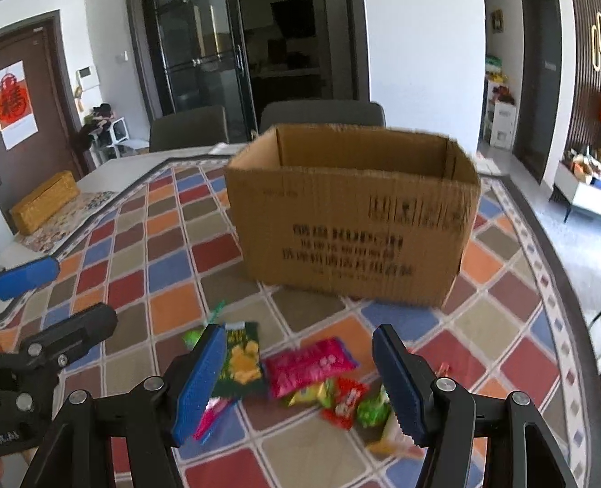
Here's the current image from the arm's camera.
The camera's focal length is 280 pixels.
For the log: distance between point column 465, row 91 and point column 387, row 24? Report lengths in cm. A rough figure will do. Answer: Around 50 centimetres.
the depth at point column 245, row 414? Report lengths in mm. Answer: Around 210 millimetres.
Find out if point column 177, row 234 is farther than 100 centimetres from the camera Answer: No.
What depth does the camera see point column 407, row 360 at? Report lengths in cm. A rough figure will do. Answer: Around 8 centimetres.
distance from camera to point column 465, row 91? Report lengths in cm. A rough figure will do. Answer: Around 106 centimetres.
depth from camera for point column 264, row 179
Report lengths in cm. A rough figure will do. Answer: Around 23 centimetres.
